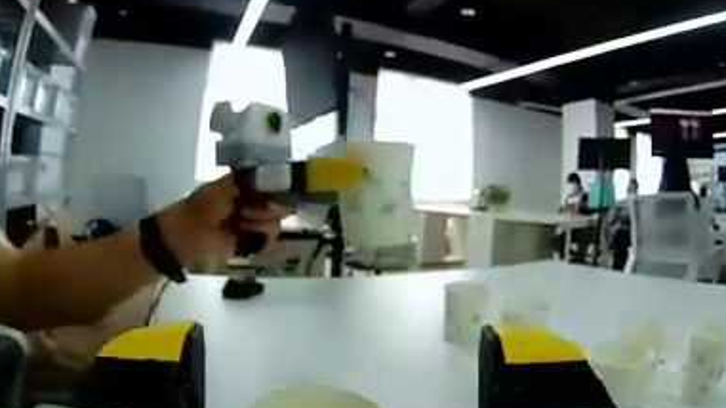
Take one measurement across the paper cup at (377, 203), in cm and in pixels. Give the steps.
Physical size ≈ 8.3 cm
Endpoints: (374, 141), (380, 248)
Apparent size = √((380 - 374)² + (248 - 141)²) = 107 px
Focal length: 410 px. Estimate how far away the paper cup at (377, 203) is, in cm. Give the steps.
Depth = focal length × physical size / apparent size = 410 × 8.3 / 107 = 31.8 cm
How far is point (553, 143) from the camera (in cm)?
659.9
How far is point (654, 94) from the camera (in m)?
4.699
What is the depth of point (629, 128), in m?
6.028
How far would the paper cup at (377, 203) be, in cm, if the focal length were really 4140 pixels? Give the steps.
Depth = focal length × physical size / apparent size = 4140 × 8.3 / 107 = 321.1 cm
